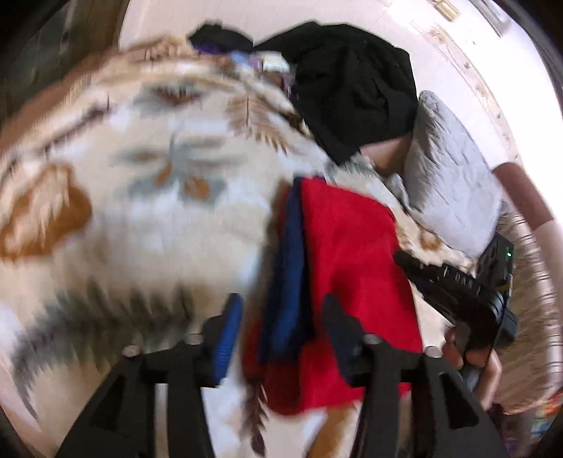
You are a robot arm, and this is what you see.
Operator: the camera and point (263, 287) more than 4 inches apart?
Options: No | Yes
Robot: Yes
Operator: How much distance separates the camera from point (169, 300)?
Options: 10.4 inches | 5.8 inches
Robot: 5.8 inches
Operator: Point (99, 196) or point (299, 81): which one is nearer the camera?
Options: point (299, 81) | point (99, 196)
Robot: point (99, 196)
